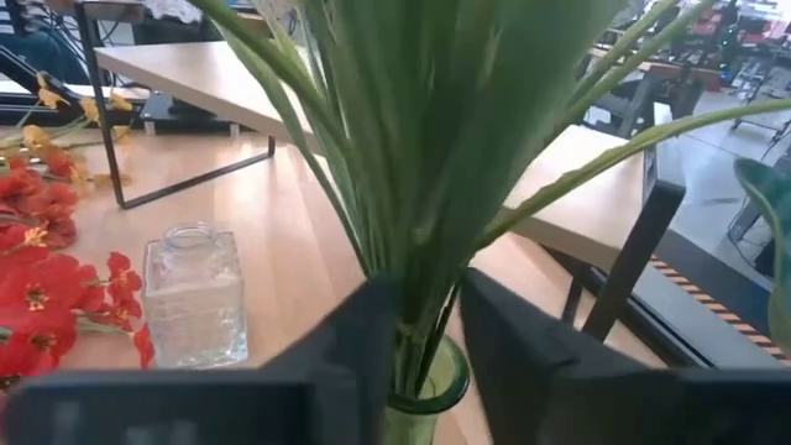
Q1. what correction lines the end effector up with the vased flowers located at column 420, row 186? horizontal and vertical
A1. left by 0.5 cm, up by 3.2 cm

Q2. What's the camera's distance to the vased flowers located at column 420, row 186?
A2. 8.6 cm

